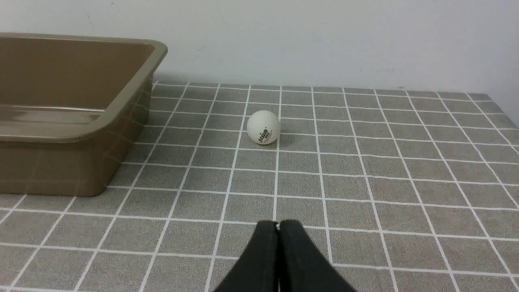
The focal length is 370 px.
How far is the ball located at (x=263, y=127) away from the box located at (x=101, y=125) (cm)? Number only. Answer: 18.9
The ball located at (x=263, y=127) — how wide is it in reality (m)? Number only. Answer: 0.043
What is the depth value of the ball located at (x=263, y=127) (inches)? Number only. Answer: 17.2
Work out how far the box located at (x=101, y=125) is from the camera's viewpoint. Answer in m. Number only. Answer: 0.303
